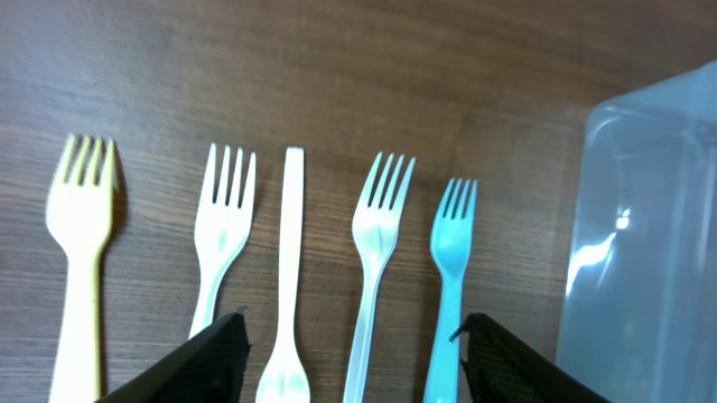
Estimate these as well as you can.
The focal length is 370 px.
What's the approach-axis offset to the pale utensil handle at pixel <75, 375> from the fingertips? Round it.
Answer: 2 inches
Compute the up-down displacement of the pale utensil handle at pixel <75, 375> from the gripper's pointing axis in the gripper frame. Round it.
Answer: down: 3 inches
Tell me how much farther the gripper must advance to line up with the fork at pixel <222, 224>. Round it.
Answer: 4 inches
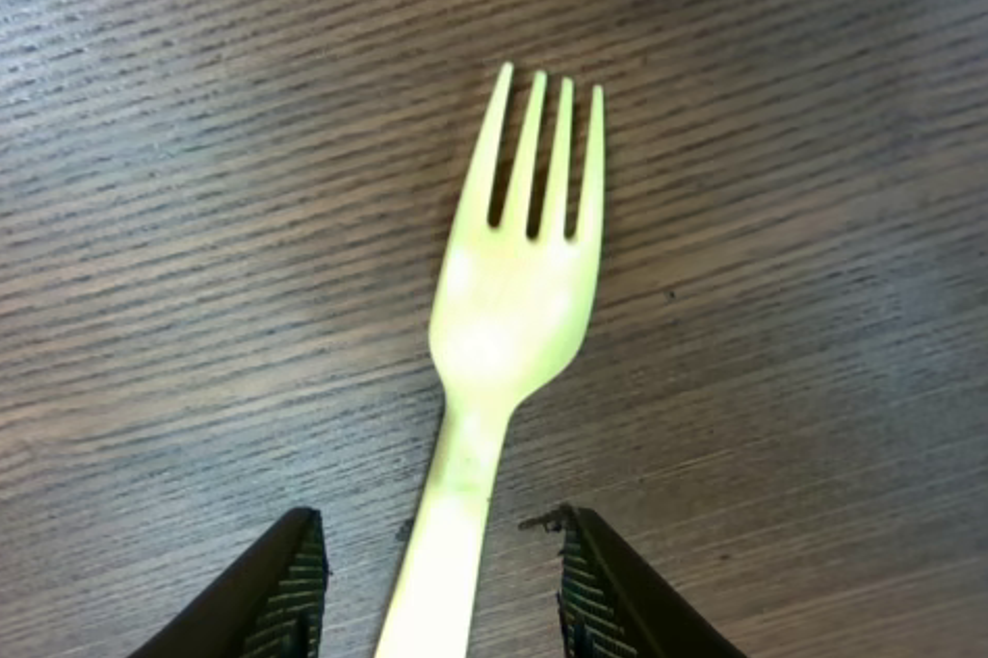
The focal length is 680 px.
What's the approach-axis offset to the pale utensil handle at pixel <427, 629> from the fingertips? Round it.
Answer: 1 inch
Compute the up-down displacement of the pale utensil handle at pixel <427, 629> from the gripper's pointing axis in the gripper frame. Round it.
Answer: down: 2 inches
